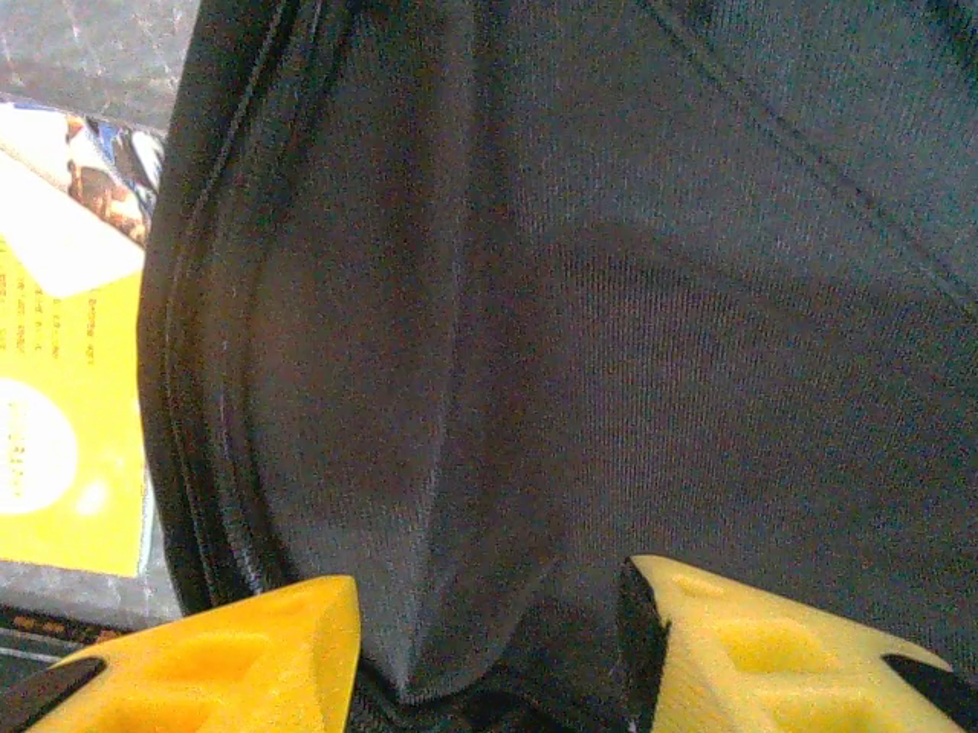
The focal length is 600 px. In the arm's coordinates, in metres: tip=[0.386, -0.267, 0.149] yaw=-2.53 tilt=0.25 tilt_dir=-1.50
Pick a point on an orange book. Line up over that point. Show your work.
Orange book: pixel (61, 443)
Where the gripper would land: (451, 406)
Gap right in the picture ≈ -0.134 m
Gap up in the picture ≈ -0.016 m
Picture right, in the arm's axes = (cos(yaw), sin(yaw)) = (cos(-2.53), sin(-2.53)) = (-0.819, -0.574)
Picture up, in the arm's axes = (-sin(yaw), cos(yaw)) = (0.574, -0.819)
Move = gap right × picture right + gap up × picture up = -0.134 × (-0.819, -0.574) + (-0.016) × (0.574, -0.819) = (0.101, 0.090) m
Target = tip + move = (0.386, -0.267) + (0.101, 0.090) = (0.487, -0.177) m
Distance to move = √(0.101² + 0.090²) = 0.135 m
Lined up before moving (within 0.02 m)? 0.135 ≥ 0.02, so no
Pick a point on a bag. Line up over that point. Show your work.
Bag: pixel (612, 306)
Where the gripper would land: (451, 406)
Gap right in the picture ≈ 0.050 m
Gap up in the picture ≈ 0.030 m
Picture right, in the arm's axes = (cos(yaw), sin(yaw)) = (cos(-2.53), sin(-2.53)) = (-0.819, -0.574)
Picture up, in the arm's axes = (-sin(yaw), cos(yaw)) = (0.574, -0.819)
Move = gap right × picture right + gap up × picture up = 0.050 × (-0.819, -0.574) + 0.030 × (0.574, -0.819) = (-0.024, -0.053) m
Target = tip + move = (0.386, -0.267) + (-0.024, -0.053) = (0.362, -0.320) m
Distance to move = √((-0.024)² + (-0.053)²) = 0.058 m
Lined up before moving (within 0.02 m)? 0.058 ≥ 0.02, so no
